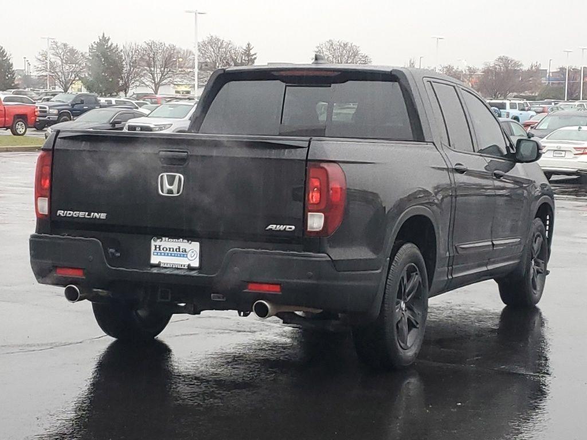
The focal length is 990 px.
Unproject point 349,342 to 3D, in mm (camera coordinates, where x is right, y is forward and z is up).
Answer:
(408, 7129, -885)

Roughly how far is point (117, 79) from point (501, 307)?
3838cm

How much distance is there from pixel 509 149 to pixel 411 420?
3601 mm

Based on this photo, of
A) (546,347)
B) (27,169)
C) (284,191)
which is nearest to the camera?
(284,191)

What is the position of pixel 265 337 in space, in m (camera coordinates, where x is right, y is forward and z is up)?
(-0.20, 7.10, -0.85)

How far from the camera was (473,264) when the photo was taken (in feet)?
23.7

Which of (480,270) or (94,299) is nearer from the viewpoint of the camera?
(94,299)

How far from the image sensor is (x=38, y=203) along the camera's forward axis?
5.89 metres

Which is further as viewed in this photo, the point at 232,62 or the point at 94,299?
the point at 232,62

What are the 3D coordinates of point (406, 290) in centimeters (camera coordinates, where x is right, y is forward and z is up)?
(71, 623, -44)

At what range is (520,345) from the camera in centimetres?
710

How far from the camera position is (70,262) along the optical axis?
5754 mm

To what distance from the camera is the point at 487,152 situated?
25.0 ft

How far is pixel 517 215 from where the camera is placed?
8.04m

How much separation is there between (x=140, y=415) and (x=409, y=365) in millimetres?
1912

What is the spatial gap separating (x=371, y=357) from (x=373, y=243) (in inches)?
33.7

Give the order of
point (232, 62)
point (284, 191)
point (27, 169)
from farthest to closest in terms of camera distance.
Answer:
point (232, 62) > point (27, 169) > point (284, 191)

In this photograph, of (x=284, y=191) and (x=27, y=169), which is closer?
(x=284, y=191)

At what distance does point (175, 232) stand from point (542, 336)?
3.24 metres

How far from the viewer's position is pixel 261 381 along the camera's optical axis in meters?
5.89

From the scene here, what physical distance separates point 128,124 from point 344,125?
77.3 ft

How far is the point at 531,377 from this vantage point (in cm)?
616

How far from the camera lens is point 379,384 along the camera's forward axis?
591cm
